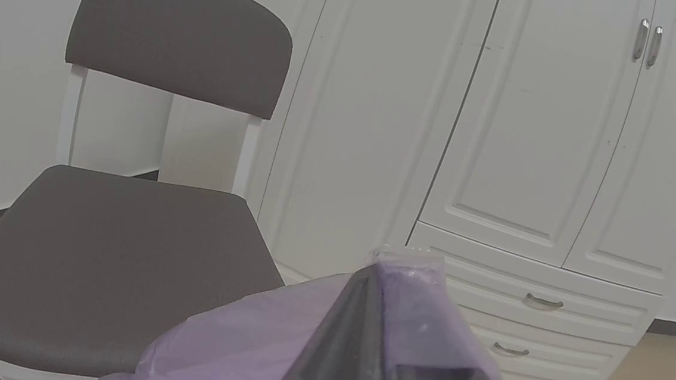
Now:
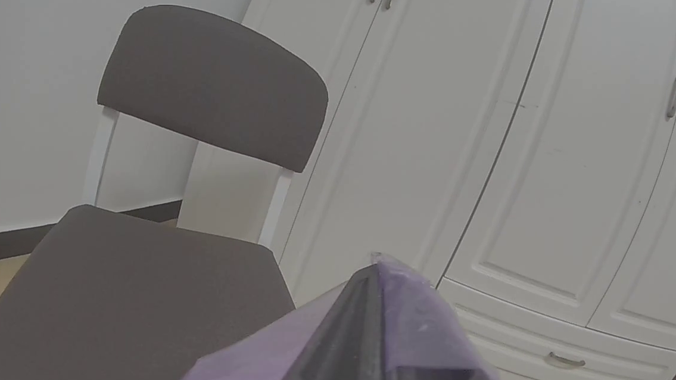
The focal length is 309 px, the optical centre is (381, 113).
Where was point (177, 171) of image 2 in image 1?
[153, 139]
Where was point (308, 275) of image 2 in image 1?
[287, 228]
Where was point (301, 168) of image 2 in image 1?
[269, 115]
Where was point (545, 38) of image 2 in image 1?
out of view
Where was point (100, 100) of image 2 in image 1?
[69, 58]
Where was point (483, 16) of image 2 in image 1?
out of view
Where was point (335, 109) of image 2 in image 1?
[303, 59]
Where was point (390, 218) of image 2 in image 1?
[362, 165]
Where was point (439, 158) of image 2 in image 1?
[407, 102]
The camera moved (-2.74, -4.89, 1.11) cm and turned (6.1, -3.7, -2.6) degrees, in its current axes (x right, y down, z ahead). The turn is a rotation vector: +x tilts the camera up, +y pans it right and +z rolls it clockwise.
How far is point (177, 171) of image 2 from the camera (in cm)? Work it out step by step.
In image 1: (153, 139)
Lens distortion: too large to triangulate
Depth ≈ 107.1 cm
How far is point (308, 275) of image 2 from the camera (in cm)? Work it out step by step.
In image 1: (287, 228)
Lens distortion: too large to triangulate
Depth ≈ 75.5 cm
